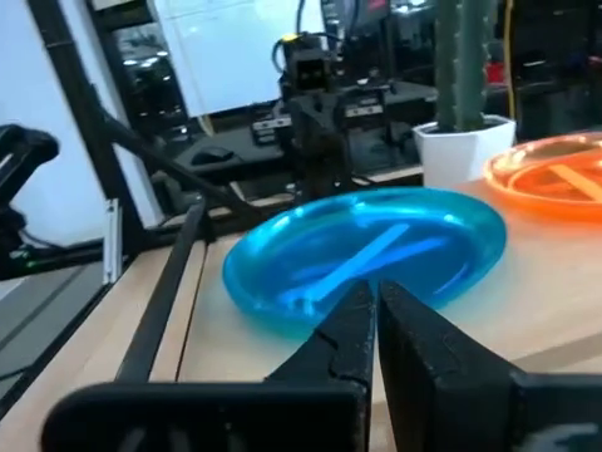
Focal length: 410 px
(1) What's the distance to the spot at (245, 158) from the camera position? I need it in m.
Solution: 1.130 m, roughly.
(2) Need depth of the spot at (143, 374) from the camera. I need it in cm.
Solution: I'd say 13.3 cm.
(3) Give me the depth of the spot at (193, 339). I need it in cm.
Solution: That's 20.4 cm.
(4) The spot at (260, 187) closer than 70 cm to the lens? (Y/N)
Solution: N
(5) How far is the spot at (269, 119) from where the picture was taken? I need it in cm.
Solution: Estimated at 57.1 cm.
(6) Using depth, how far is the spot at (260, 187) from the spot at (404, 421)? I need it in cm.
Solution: Looks like 110.7 cm.
